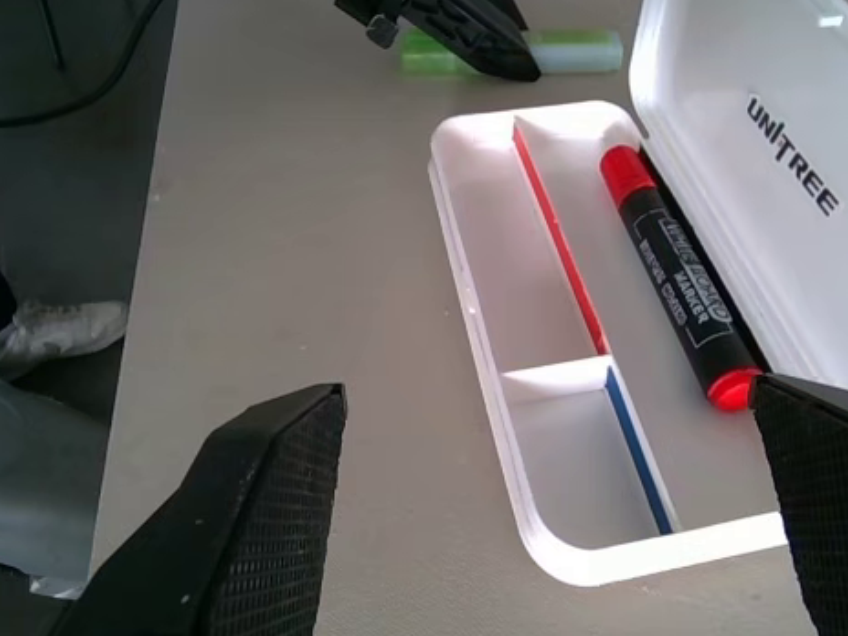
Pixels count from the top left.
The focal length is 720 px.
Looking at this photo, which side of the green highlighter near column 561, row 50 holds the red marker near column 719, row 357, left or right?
Right.
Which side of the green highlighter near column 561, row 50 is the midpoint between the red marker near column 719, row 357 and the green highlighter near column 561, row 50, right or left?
Right.
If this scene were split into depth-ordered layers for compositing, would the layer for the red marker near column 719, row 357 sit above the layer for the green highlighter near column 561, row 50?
Yes.
